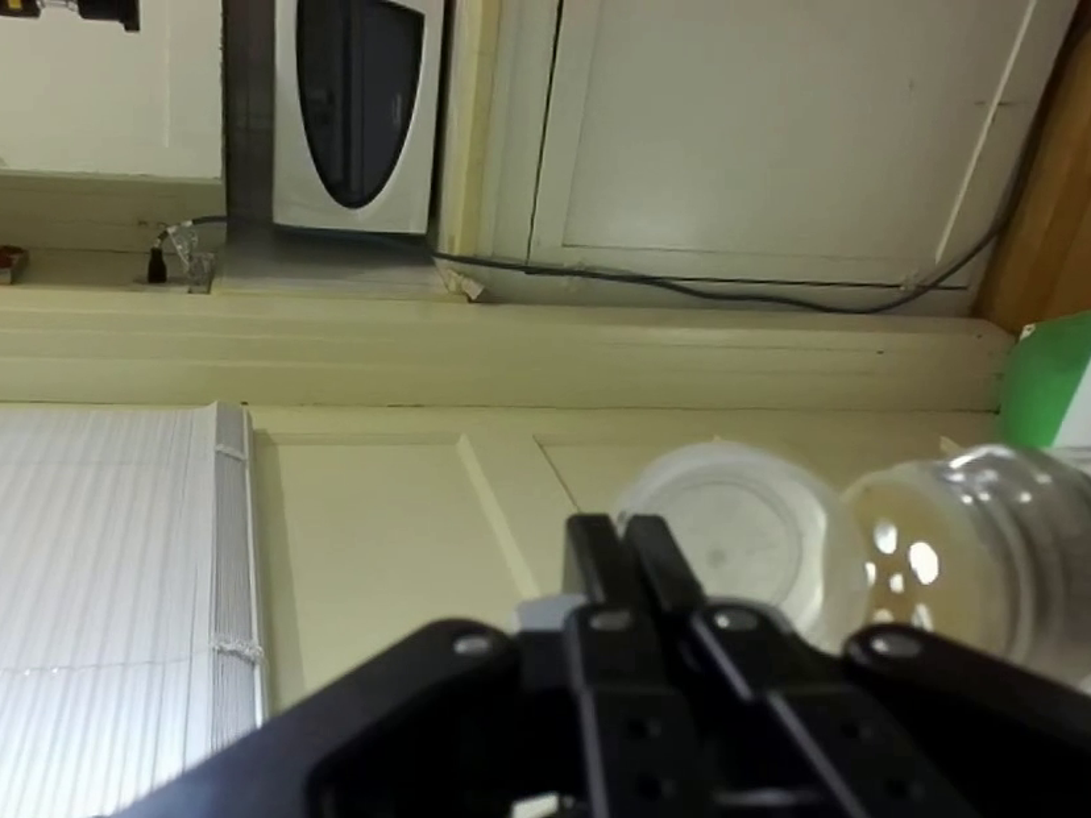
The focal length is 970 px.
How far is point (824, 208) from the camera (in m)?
1.617
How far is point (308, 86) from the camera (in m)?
1.579
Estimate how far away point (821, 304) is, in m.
1.676
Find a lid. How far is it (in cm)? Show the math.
Pixel: (766, 531)
Endpoints: (639, 478), (867, 584)
Size in the image = √((867 − 639)² + (584 − 478)²) = 251 px
Actual size ≈ 4.6 cm
Depth = focal length × actual size ÷ size in the image = 970 × 4.6 ÷ 251 = 17.8 cm
